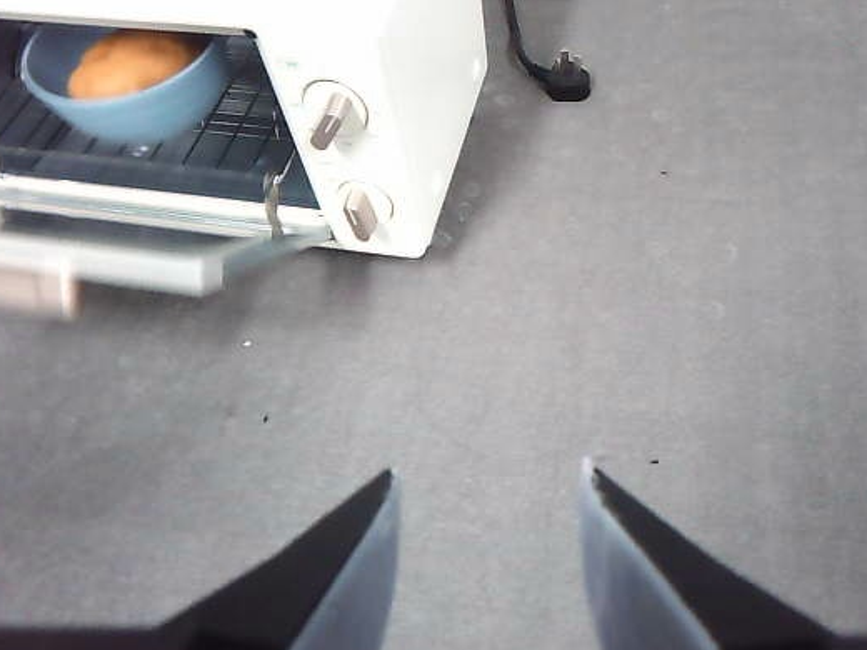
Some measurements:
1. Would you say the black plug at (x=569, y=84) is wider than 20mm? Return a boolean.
True
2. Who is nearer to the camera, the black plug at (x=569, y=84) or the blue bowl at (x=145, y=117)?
The blue bowl.
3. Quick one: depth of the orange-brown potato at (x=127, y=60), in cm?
About 45.1cm.
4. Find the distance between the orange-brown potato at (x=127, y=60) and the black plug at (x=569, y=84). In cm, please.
About 33.5cm.
